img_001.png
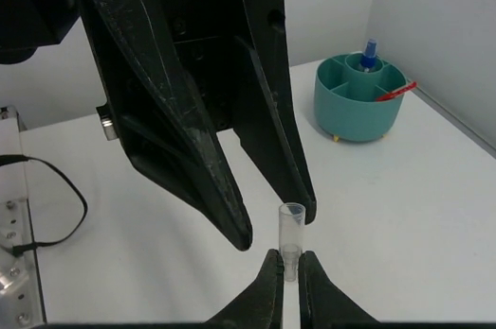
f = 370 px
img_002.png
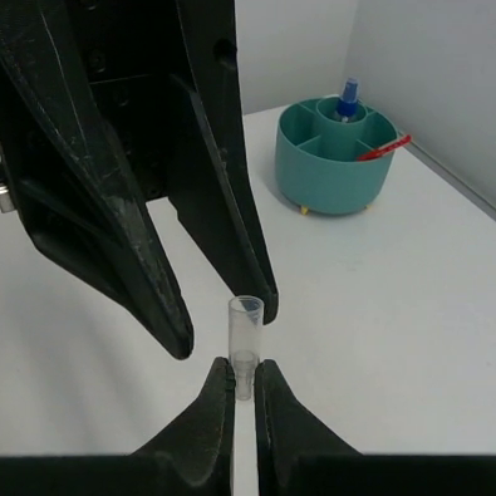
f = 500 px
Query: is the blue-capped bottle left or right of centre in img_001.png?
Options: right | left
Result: right
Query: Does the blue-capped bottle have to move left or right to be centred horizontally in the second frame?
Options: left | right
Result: left
